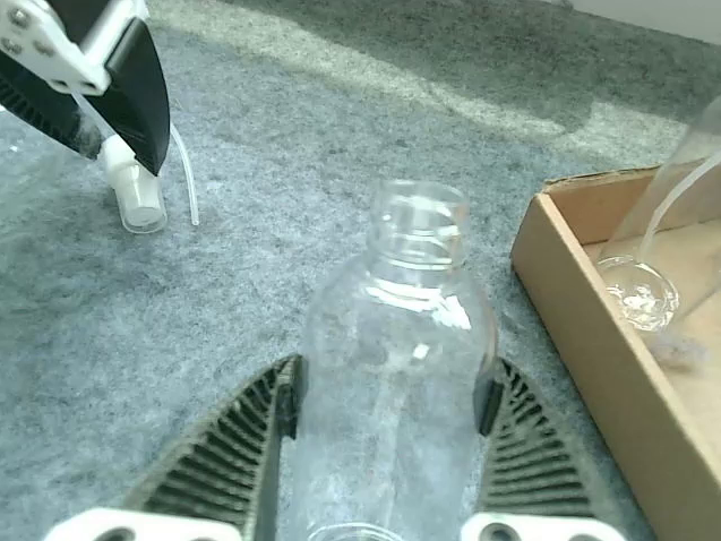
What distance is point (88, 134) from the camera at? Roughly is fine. about 217 millimeters
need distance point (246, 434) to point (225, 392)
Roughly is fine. about 85 millimeters
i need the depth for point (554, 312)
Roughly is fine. about 193 millimeters
